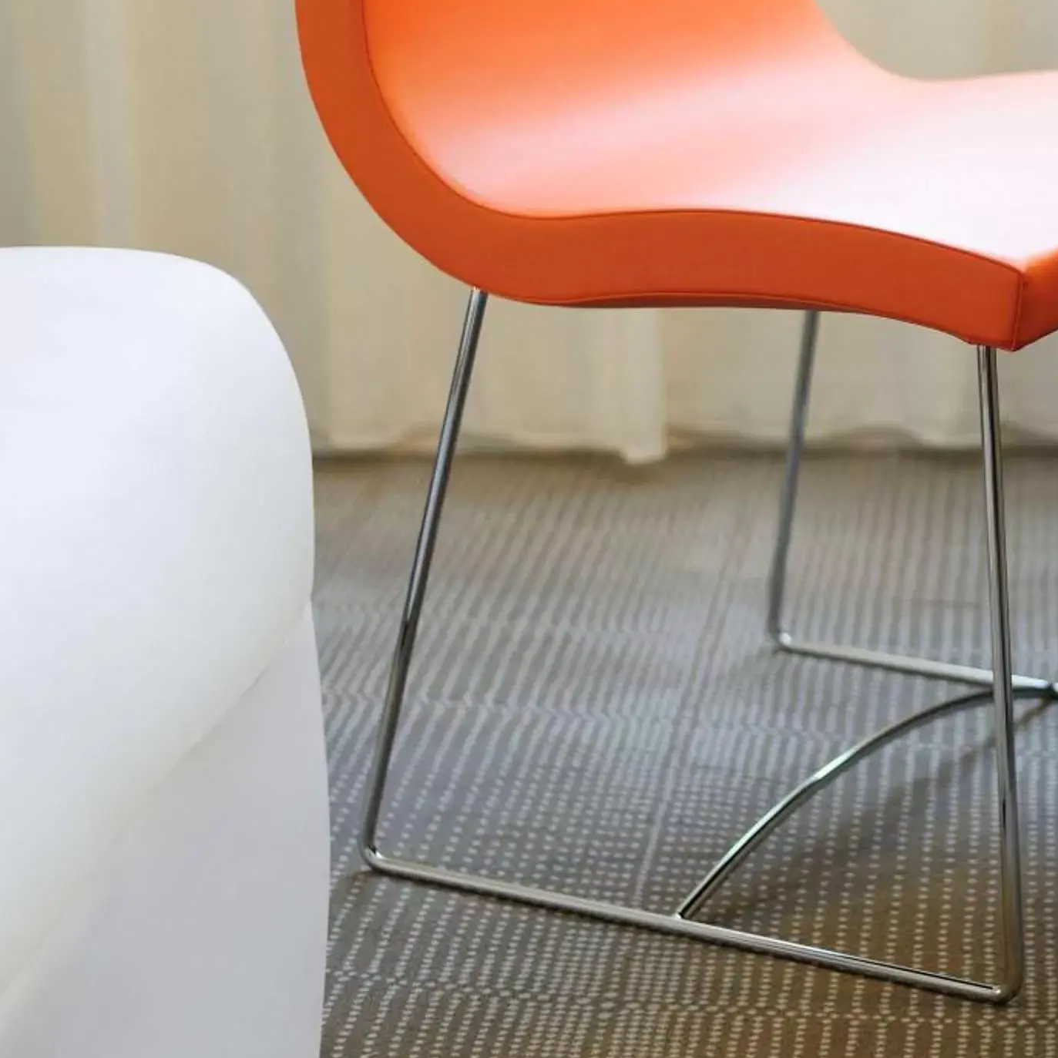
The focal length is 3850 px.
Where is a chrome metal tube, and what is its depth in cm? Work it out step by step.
Pixel: (1002, 699)
Opposite edges: (988, 347), (1011, 995)
Apparent size = √((1011 − 988)² + (995 − 347)²) = 648 px
True size ≈ 40.5 cm
Distance from the camera = focal length × true size ÷ apparent size = 3850 × 40.5 ÷ 648 = 240.6 cm
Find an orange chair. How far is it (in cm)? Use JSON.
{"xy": [699, 75], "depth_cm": 272.4}
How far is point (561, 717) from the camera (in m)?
2.90
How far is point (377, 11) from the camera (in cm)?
246.3
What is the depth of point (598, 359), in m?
3.50
